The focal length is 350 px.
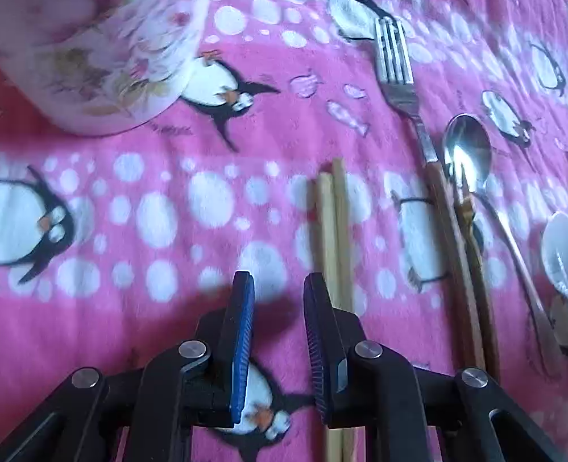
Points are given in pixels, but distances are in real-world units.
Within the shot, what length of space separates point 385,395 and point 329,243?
0.08 m

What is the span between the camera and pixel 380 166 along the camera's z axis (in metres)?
0.16

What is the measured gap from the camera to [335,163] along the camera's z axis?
0.16 meters

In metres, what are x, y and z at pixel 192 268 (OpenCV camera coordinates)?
(-0.035, 0.015, 0.131)

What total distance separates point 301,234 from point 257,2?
0.14m

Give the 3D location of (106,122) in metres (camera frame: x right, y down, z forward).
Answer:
(-0.077, -0.046, 0.133)

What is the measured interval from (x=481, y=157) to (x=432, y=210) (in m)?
0.05

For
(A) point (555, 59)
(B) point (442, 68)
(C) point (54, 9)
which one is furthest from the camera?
(A) point (555, 59)

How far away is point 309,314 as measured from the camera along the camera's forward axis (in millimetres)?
108

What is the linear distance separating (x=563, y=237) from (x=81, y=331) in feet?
0.88

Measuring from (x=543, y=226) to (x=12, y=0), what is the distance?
0.884 ft

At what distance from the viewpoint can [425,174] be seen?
0.17 meters

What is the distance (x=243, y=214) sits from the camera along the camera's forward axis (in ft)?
0.47

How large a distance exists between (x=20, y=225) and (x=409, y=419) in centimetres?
15.4

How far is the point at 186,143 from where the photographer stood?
14.7 cm

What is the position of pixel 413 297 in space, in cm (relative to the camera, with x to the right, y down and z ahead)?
(5.7, 3.0, 14.6)

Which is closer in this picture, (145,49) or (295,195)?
(145,49)

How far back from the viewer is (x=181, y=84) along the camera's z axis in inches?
5.81

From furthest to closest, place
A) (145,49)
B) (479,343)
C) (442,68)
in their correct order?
(442,68), (479,343), (145,49)

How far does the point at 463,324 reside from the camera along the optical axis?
14.5 cm

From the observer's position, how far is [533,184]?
0.604 ft

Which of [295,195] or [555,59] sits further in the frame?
[555,59]

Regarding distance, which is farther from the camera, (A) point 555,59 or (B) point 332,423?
(A) point 555,59
